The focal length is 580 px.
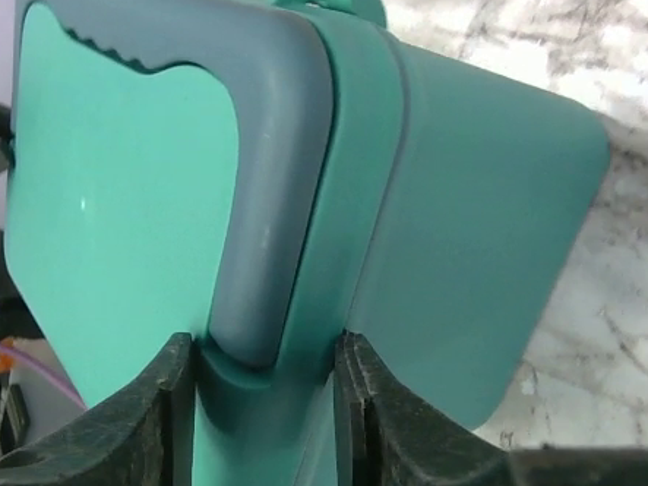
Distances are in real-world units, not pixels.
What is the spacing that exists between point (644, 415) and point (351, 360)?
150 millimetres

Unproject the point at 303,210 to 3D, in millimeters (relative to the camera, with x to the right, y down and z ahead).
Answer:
(-5, -7, 124)

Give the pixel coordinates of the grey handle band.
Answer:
(265, 182)

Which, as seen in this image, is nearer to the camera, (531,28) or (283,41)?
(283,41)

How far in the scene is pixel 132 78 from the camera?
0.539 ft

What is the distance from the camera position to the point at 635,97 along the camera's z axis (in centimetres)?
21.2

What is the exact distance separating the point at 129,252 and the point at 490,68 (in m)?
0.17

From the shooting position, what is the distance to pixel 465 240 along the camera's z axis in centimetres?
17.2

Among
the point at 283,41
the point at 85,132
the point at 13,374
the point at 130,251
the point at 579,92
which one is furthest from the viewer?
the point at 13,374

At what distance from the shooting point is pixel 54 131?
0.22 meters

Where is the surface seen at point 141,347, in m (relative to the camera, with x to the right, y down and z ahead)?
(-0.055, 0.031, 0.168)

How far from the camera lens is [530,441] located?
0.24 m

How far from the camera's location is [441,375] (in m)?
0.20

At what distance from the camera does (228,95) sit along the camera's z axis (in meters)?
0.13

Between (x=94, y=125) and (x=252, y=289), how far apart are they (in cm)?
9.7

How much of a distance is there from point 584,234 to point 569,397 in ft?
0.21

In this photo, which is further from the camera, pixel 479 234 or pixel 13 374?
pixel 13 374

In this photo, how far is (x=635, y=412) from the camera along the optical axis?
21.3cm
